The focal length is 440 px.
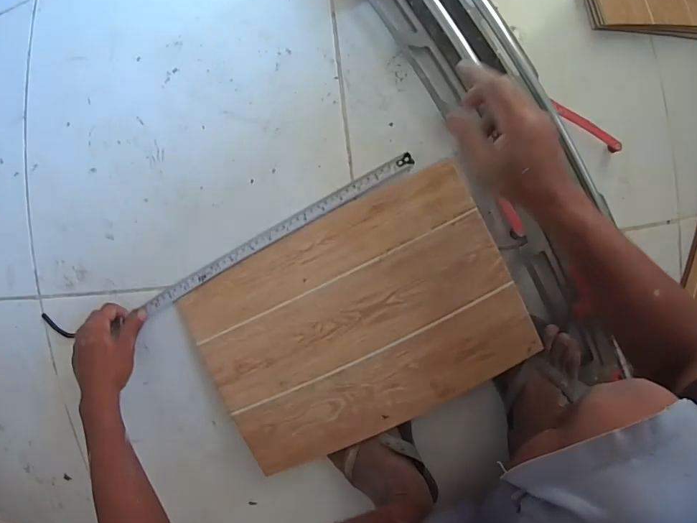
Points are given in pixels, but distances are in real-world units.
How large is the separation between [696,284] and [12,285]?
1135 millimetres

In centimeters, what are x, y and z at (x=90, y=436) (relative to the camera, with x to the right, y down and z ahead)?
(-30.0, 21.0, 42.3)

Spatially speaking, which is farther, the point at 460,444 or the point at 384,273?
the point at 460,444

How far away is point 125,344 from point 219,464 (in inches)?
9.26

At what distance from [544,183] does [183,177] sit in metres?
0.440

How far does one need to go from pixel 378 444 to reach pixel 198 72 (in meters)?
0.546

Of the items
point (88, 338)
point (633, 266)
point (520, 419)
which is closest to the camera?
point (633, 266)

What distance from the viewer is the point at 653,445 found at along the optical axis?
17.0cm

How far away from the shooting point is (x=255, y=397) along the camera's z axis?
1.815 ft

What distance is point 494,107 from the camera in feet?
1.218

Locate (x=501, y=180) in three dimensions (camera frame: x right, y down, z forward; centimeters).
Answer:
(14.3, -7.5, 39.4)

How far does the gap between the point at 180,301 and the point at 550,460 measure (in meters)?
0.495

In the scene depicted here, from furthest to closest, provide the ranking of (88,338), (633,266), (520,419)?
(520,419), (88,338), (633,266)

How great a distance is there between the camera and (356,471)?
568mm

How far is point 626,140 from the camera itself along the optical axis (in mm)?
552

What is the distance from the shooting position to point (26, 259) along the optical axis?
0.574 metres

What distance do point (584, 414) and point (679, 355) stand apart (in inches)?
6.73

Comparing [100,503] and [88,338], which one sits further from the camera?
[88,338]

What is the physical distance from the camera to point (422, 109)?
0.540 m

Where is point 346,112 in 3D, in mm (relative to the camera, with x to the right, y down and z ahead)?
(-3, -190, 544)

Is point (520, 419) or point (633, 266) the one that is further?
point (520, 419)

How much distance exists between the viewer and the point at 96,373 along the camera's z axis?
45.9cm

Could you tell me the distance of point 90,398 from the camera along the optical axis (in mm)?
446
